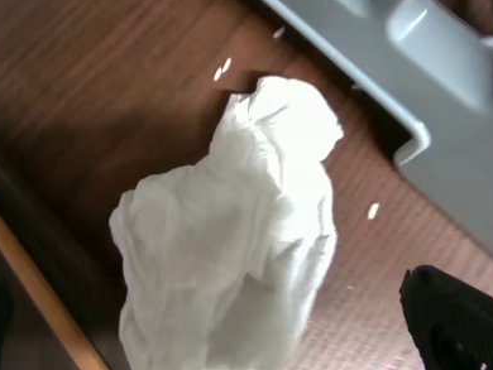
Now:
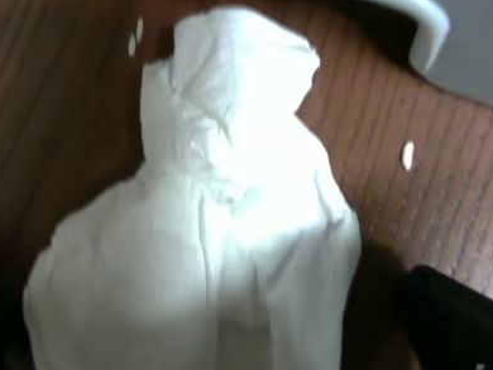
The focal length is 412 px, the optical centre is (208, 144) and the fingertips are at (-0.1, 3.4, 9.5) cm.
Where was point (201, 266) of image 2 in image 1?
[247, 234]
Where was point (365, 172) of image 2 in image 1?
[345, 212]
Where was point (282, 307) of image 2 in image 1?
[283, 277]
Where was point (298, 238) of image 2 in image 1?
[301, 237]
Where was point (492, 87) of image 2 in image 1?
[443, 191]
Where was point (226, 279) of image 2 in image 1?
[256, 248]
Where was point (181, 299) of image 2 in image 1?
[231, 250]
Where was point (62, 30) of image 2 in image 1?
[167, 41]
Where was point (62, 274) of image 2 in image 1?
[148, 211]
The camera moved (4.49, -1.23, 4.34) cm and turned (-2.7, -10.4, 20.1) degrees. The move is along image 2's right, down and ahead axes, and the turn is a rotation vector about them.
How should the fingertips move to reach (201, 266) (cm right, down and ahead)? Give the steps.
In image 1: (247, 234)
Lens distortion: small
Corrected for the turn = (247, 234) rotated by (2.7, 10.4, -20.1) degrees = (349, 185)
Shift in x = 349 - 201 = 148 px
Pixels from centre = 349 - 208 = 141 px
Depth = (focal length * move right - pixels from centre * move ahead) / shift = (412 * 4.49 - 141 * 4.34) / 148 = (1849.88 - 611.94) / 148 = 1237.94 / 148 = 8.4 cm
Right of the camera = (x - centre x) * depth / focal length = (201 - 208) * 8.4 / 412 = -0.1 cm
Down from the camera = (y - centre y) * depth / focal length = (266 - 144) * 8.4 / 412 = 2.5 cm
Offset = (right, down, depth) - fingertips = (-0.1, 2.5, 8.4) - (-0.1, 3.4, 9.5) = (0.0, -0.9, -1.1) cm
Between the fingers? maybe
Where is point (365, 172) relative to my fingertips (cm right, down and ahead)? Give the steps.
In image 1: (345, 212)
Lens distortion: small
Corrected for the turn = (345, 212) rotated by (2.7, 10.4, -20.1) degrees = (446, 129)
Shift in x = 446 - 365 = 81 px
Pixels from centre = 446 - 208 = 238 px
Depth = (focal length * move right - pixels from centre * move ahead) / shift = (412 * 4.49 - 238 * 4.34) / 81 = (1849.88 - 1032.92) / 81 = 816.96 / 81 = 10.1 cm
Right of the camera = (x - centre x) * depth / focal length = (365 - 208) * 10.1 / 412 = 3.8 cm
Down from the camera = (y - centre y) * depth / focal length = (172 - 144) * 10.1 / 412 = 0.7 cm
Offset = (right, down, depth) - fingertips = (3.8, 0.7, 10.1) - (-0.1, 3.4, 9.5) = (3.9, -2.7, 0.6) cm
Between the fingers? no
